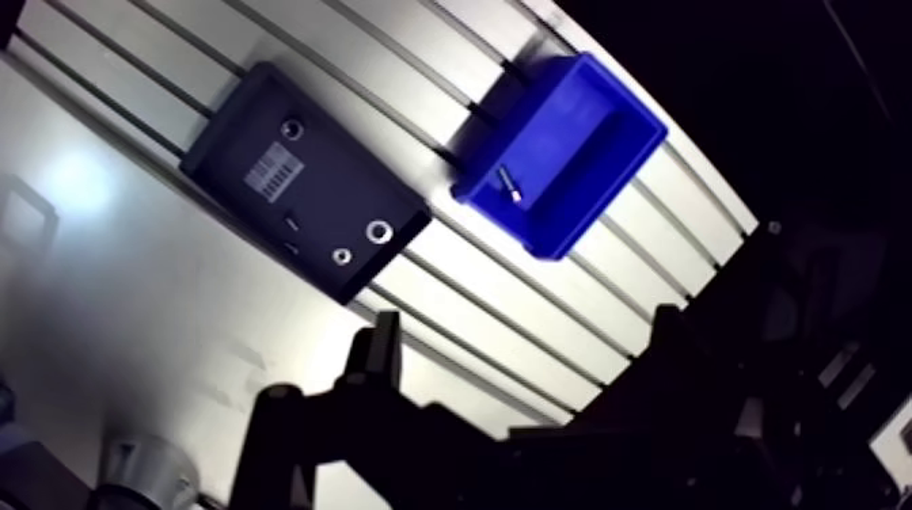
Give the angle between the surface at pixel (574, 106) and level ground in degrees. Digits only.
2
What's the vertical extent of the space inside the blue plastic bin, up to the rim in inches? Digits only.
2.8
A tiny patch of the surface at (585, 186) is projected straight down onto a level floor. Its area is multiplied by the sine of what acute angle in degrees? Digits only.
6
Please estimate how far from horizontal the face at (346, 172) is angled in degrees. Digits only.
1
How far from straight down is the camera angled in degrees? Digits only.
24
